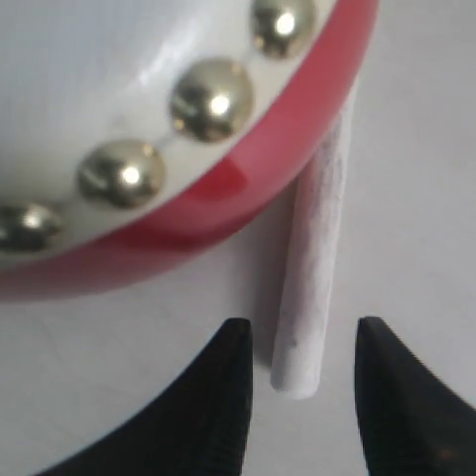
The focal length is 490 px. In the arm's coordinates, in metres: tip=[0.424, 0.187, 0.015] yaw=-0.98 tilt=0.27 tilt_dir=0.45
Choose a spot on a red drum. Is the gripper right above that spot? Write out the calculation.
Red drum: at (161, 168)
Going straight down, the gripper lands at: (298, 316)
Gap right in the image ~ -0.022 m
Gap up in the image ~ 0.045 m
Image right, in the arm's axes = (cos(yaw), sin(yaw)) = (cos(-0.98), sin(-0.98)) = (0.557, -0.830)
Image up, in the arm's axes = (-sin(yaw), cos(yaw)) = (0.830, 0.557)
Move = gap right * image right + gap up * image up = -0.022 * (0.557, -0.830) + 0.045 * (0.830, 0.557) = (0.025, 0.043) m
Goal = tip + move = (0.424, 0.187) + (0.025, 0.043) = (0.449, 0.230) m
Distance to move = sqrt(0.025**2 + 0.043**2) = 0.050 m
Lined up (within 0.02 m)? 0.050 >= 0.02, so no
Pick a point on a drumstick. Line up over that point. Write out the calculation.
Drumstick: at (299, 337)
Going straight down, the gripper lands at: (298, 316)
Gap right in the image ~ 0.000 m
Gap up in the image ~ -0.007 m
Image right, in the arm's axes = (cos(yaw), sin(yaw)) = (cos(-0.98), sin(-0.98)) = (0.557, -0.830)
Image up, in the arm's axes = (-sin(yaw), cos(yaw)) = (0.830, 0.557)
Move = gap right * image right + gap up * image up = 0.000 * (0.557, -0.830) + (-0.007) * (0.830, 0.557) = (-0.006, -0.004) m
Goal = tip + move = (0.424, 0.187) + (-0.006, -0.004) = (0.418, 0.183) m
Distance to move = sqrt((-0.006)**2 + (-0.004)**2) = 0.007 m
Already lined up (within 0.02 m)? 0.007 < 0.02, so yes
